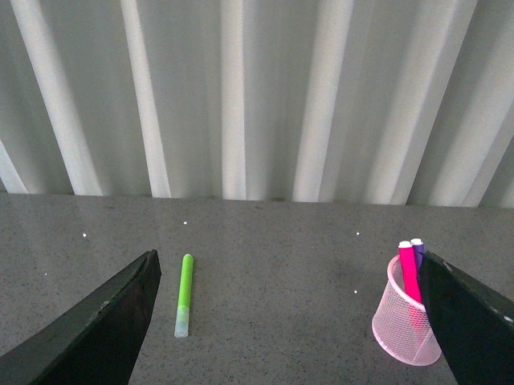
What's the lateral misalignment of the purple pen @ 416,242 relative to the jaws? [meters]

0.172 right

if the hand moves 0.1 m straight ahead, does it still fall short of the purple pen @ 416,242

Yes

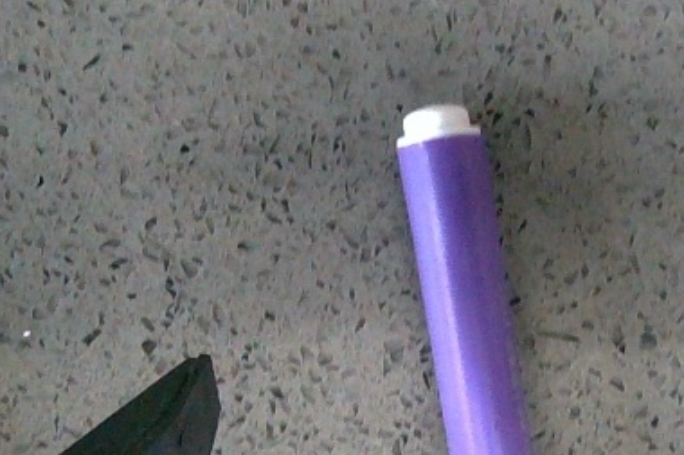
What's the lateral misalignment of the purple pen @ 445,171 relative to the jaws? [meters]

0.007 left

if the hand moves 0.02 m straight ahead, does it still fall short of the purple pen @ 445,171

Yes

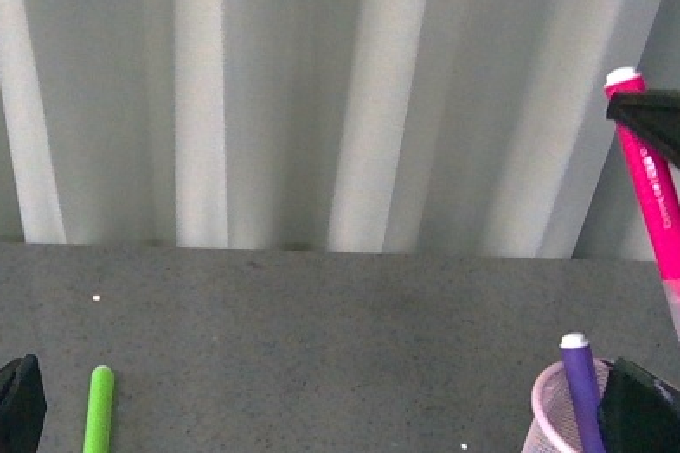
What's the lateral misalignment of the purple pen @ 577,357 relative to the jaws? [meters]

0.167 right

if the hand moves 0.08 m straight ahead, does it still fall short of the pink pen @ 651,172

Yes

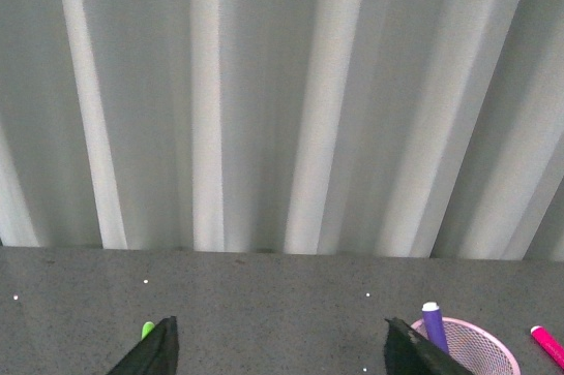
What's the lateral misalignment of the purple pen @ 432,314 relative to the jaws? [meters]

0.166 right

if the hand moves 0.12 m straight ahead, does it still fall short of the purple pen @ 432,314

Yes

